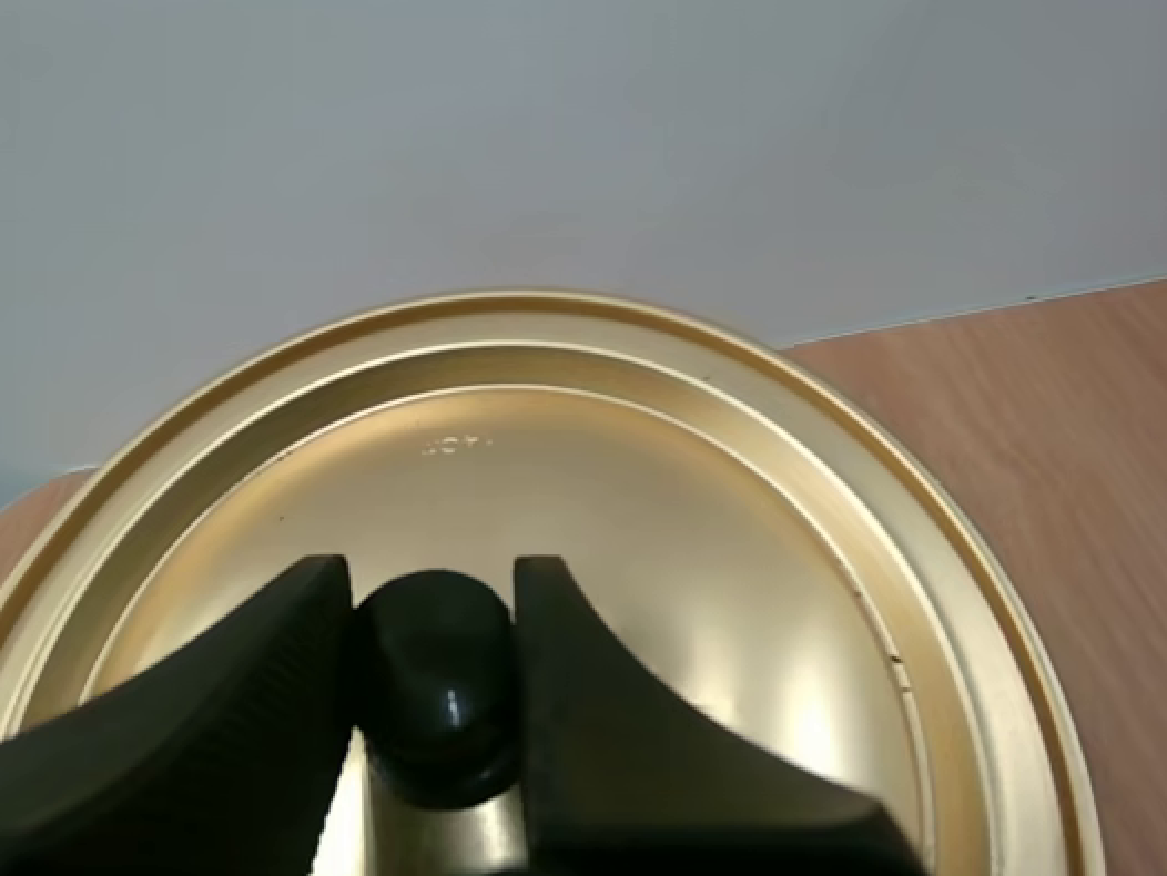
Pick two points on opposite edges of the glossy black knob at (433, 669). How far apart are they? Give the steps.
Physical size ≈ 3.0 cm
Edge pixels: (433, 571), (433, 808)
Apparent size = 808 - 571 = 237 px
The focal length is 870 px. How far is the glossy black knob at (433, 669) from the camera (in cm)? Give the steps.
Depth = focal length * physical size / apparent size = 870 * 3.0 / 237 = 11.0 cm
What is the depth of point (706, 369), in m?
0.162
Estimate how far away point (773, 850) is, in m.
0.048
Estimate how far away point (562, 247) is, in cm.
33.3
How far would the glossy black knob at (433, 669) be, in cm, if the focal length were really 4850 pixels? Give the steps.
Depth = focal length * physical size / apparent size = 4850 * 3.0 / 237 = 61.4 cm
